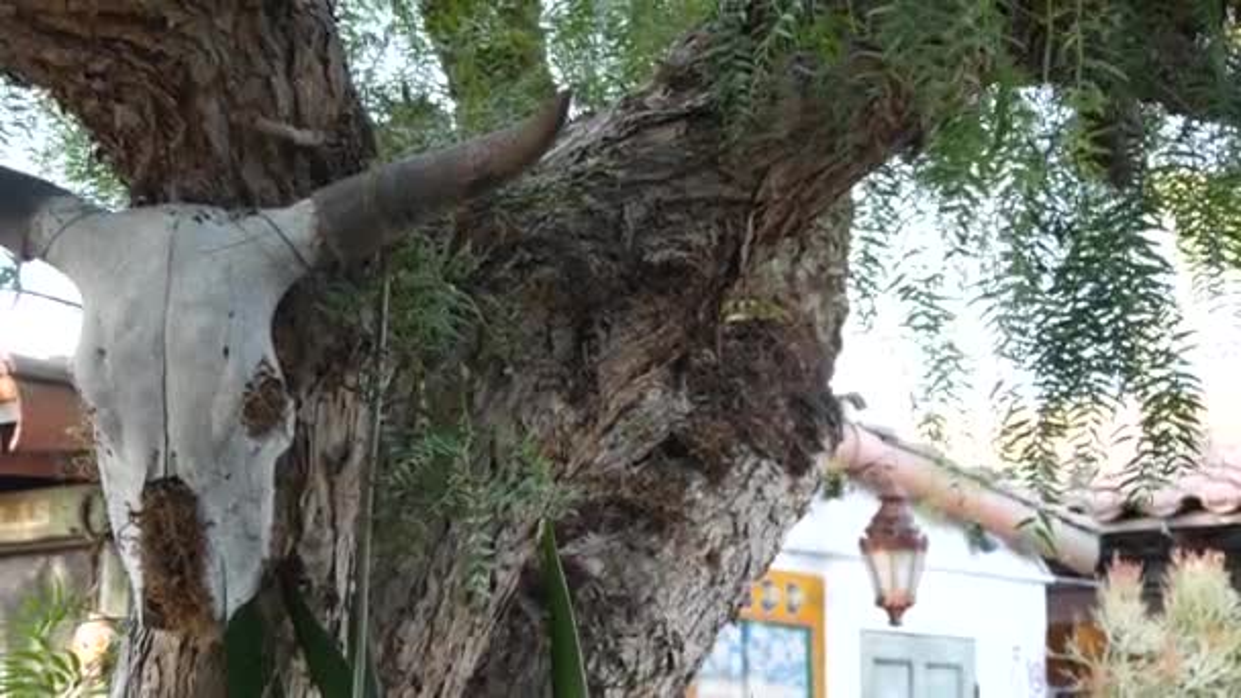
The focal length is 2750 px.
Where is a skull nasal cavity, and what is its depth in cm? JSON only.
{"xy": [172, 558], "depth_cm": 326.1}
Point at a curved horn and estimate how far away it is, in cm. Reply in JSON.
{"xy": [427, 184], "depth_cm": 337.0}
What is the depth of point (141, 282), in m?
3.31
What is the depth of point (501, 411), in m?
3.96
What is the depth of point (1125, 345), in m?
3.69
